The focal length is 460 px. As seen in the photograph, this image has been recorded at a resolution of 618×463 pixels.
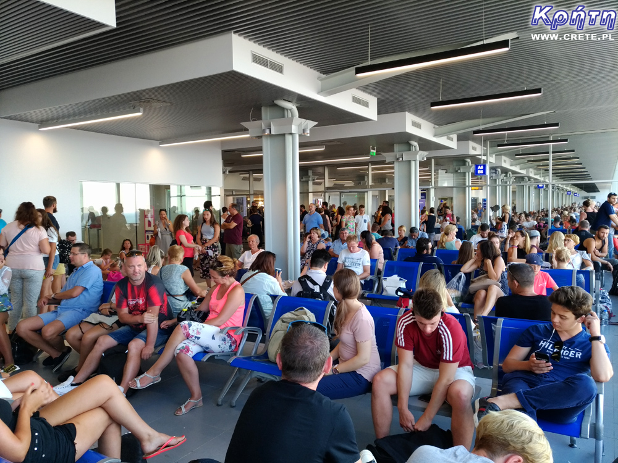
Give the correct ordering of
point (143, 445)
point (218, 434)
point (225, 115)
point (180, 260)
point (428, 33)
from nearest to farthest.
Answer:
point (143, 445), point (218, 434), point (180, 260), point (428, 33), point (225, 115)

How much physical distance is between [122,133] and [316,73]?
572 centimetres

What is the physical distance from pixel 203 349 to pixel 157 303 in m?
0.64

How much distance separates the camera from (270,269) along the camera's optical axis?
4852 millimetres

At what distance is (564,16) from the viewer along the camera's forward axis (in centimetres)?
562

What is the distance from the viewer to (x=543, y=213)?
2075cm

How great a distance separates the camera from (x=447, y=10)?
17.8 ft

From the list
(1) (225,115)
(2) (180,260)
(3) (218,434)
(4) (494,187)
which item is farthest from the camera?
(4) (494,187)

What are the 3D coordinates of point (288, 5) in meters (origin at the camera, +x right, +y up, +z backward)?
(-0.23, 2.54, -5.17)

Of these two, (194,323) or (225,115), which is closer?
(194,323)

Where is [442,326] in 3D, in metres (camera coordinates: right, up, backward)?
(0.82, -0.58, -2.83)

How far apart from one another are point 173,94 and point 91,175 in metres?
4.84

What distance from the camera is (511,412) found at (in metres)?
1.62

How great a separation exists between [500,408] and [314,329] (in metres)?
1.37

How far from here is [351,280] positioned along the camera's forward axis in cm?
338

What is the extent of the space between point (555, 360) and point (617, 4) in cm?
476

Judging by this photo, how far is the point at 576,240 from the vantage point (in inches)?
266

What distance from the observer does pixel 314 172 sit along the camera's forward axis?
24.1m

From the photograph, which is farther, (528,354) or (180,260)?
(180,260)

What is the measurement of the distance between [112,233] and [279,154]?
18.5 ft

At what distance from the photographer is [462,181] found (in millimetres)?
20453

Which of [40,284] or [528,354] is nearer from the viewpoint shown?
[528,354]

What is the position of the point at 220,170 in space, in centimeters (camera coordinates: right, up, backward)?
(-277, 193, -1447)
